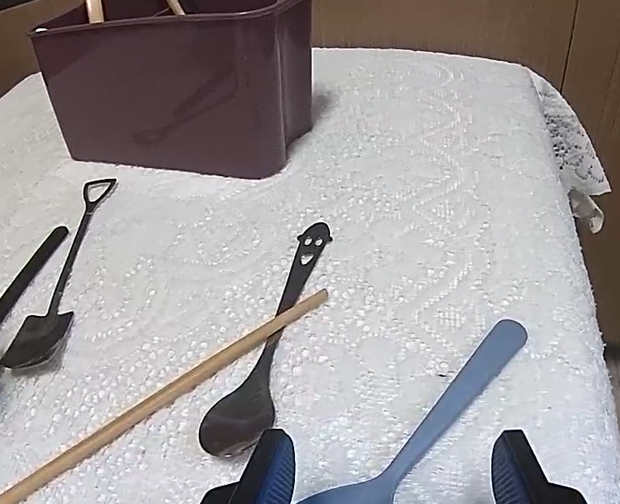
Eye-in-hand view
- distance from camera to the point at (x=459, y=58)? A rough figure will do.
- approximately 443 mm
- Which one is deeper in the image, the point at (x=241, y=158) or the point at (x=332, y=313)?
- the point at (x=241, y=158)
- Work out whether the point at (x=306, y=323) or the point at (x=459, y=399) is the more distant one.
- the point at (x=306, y=323)
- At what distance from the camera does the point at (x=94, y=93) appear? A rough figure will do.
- approximately 307 mm
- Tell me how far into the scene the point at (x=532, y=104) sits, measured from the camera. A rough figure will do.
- approximately 370 mm
